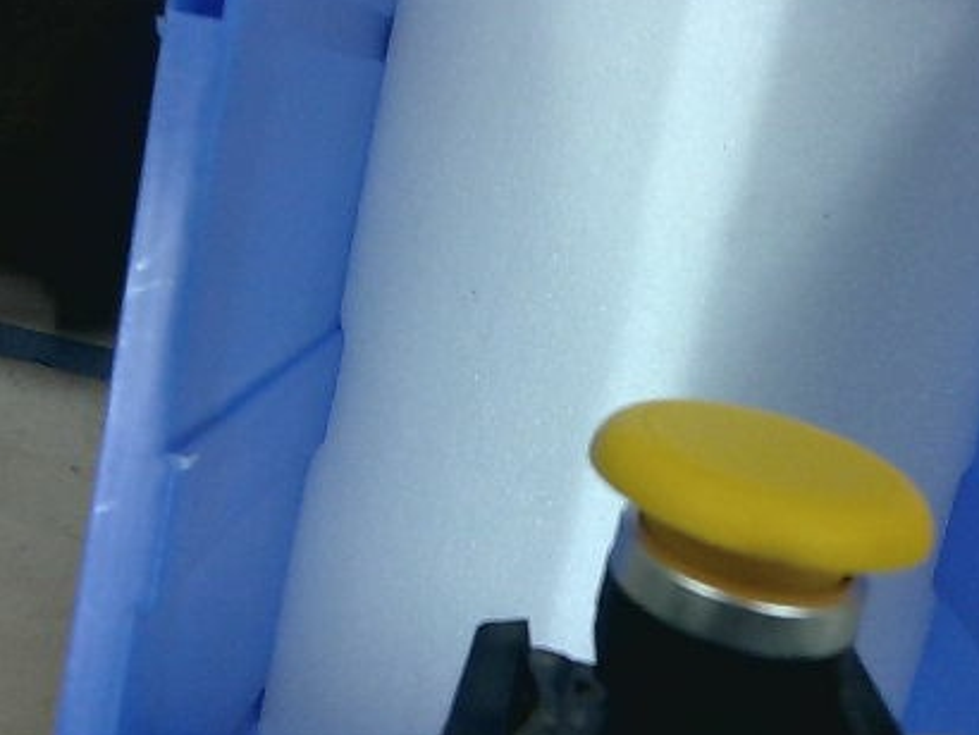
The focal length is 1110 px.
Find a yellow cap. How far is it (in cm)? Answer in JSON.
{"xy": [748, 483], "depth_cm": 13.9}
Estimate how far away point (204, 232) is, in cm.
19.1
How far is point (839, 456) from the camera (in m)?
0.155
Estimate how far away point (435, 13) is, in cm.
28.9
